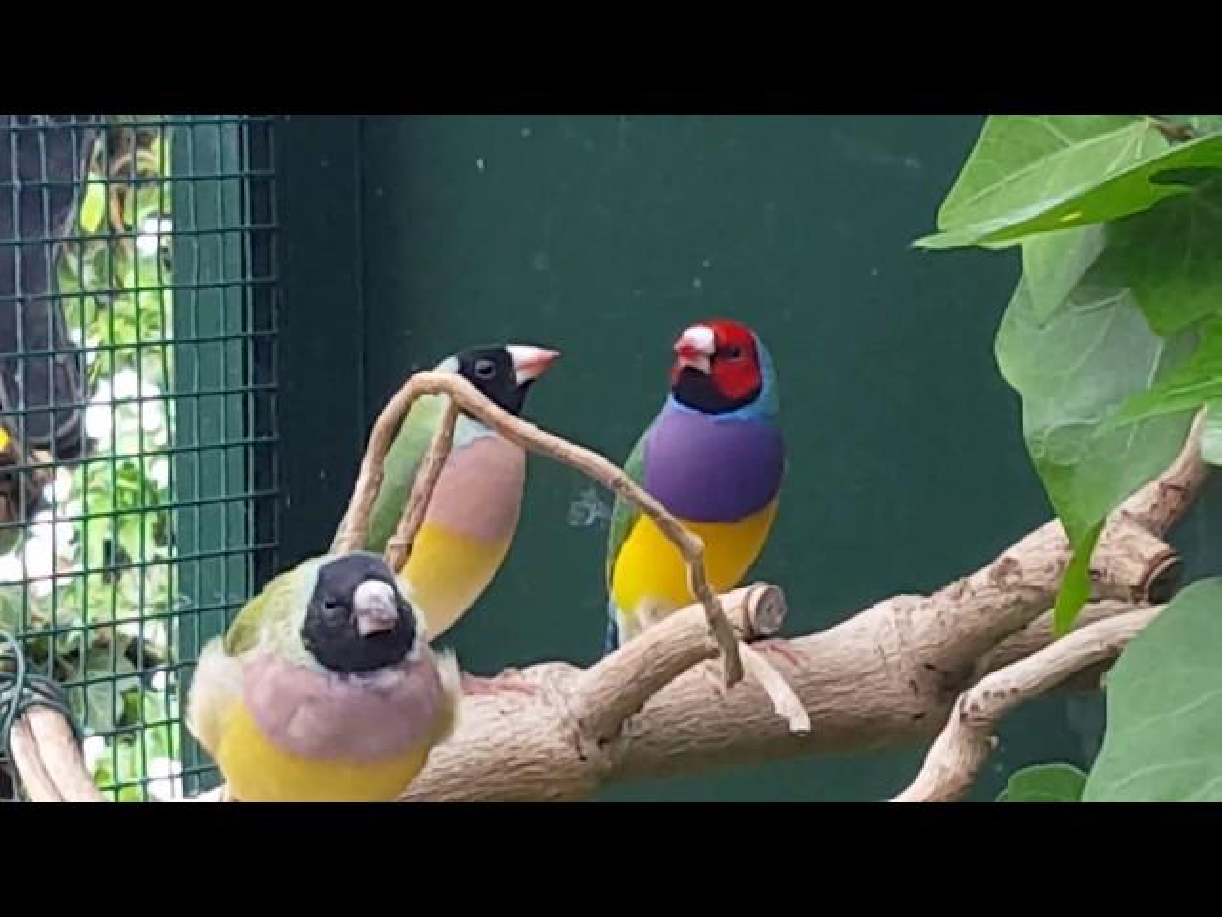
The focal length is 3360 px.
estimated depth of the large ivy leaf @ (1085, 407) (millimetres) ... 855
